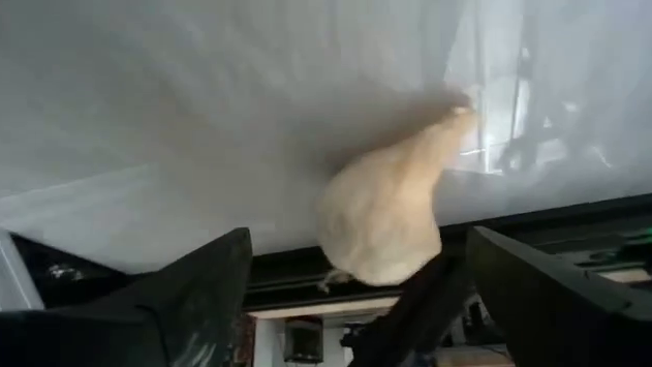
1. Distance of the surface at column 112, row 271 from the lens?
Roughly 22.8 cm.
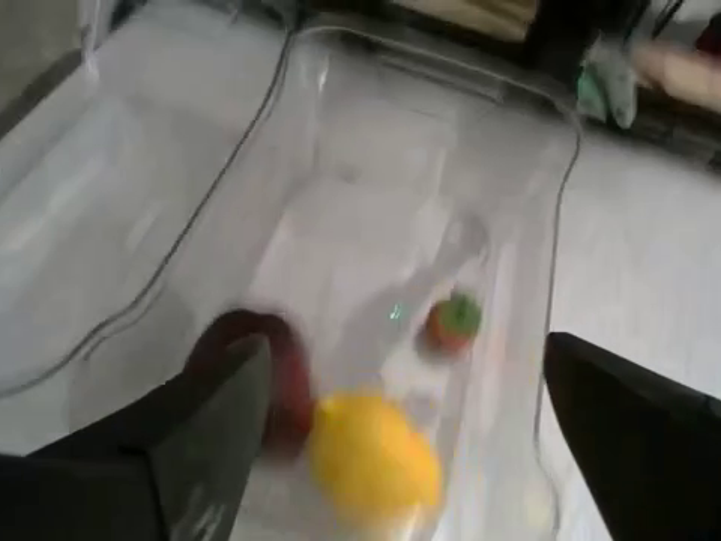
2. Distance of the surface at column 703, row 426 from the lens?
Roughly 6.4 cm.
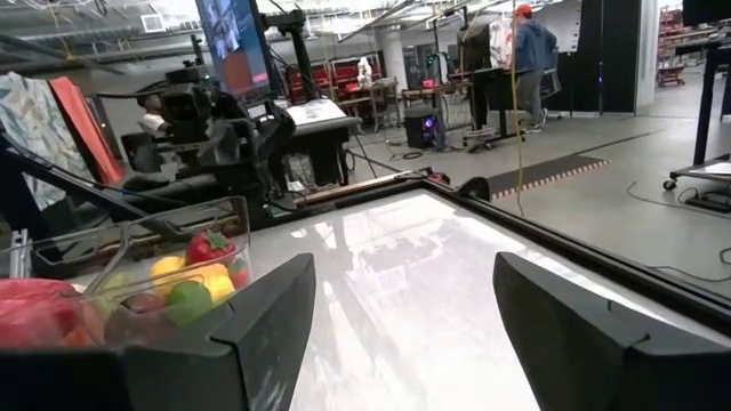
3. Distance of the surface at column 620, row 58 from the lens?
Roughly 432.3 cm.
